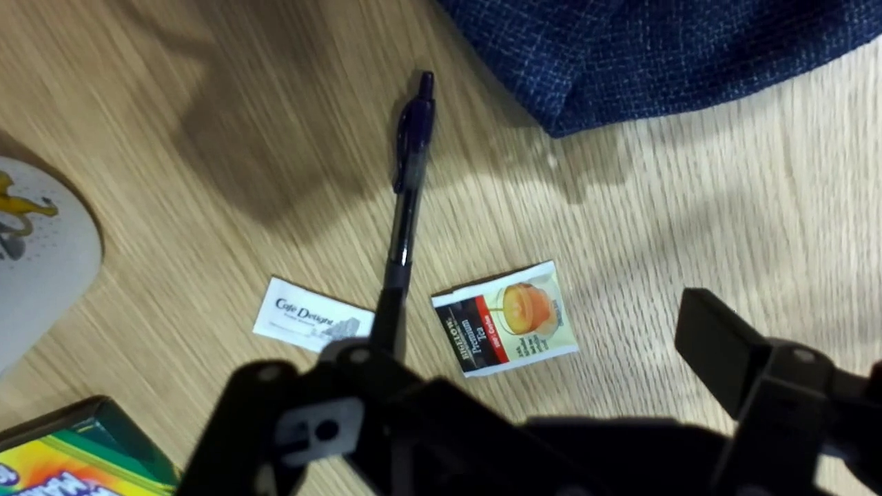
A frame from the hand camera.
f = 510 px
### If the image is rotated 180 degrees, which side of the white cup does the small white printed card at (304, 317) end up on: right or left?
left

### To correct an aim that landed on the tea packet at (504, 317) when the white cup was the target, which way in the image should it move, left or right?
left

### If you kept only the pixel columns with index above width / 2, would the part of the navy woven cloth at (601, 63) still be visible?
yes

